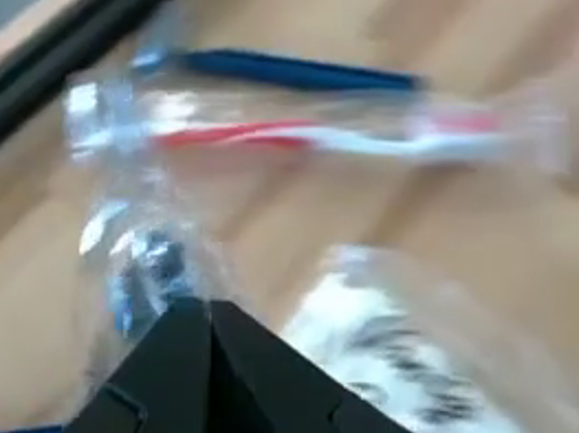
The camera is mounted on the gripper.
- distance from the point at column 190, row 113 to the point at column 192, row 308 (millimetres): 193
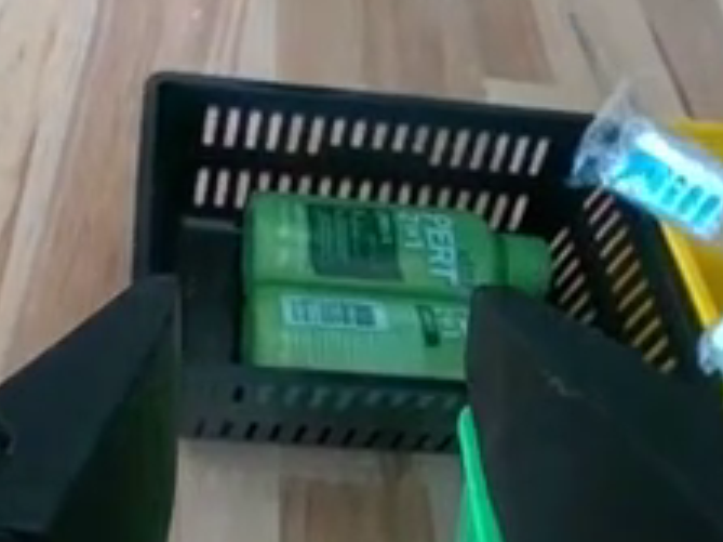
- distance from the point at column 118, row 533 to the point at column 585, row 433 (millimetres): 35
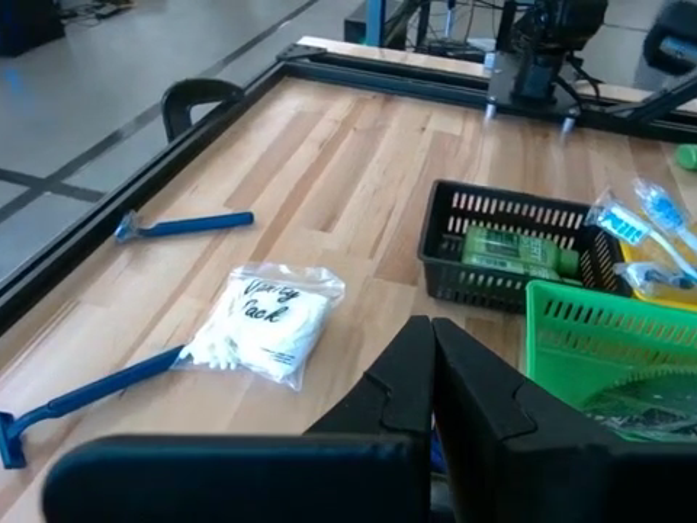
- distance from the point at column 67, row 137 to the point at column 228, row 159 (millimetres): 2169
